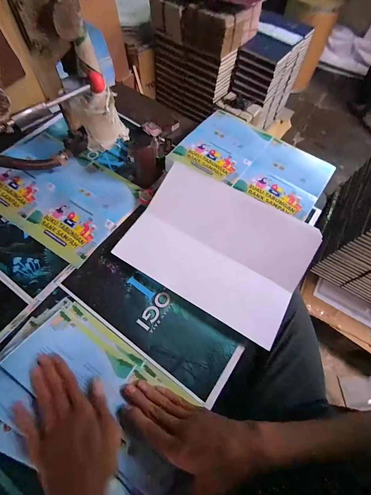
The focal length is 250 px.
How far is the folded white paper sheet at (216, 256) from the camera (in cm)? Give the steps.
Edge pixels: (151, 200), (295, 290)
Physical size ≈ 31.0 cm
Apparent size = √((295 - 151)² + (290 - 200)²) = 170 px
Distance = focal length × physical size / apparent size = 250 × 31.0 / 170 = 45.6 cm
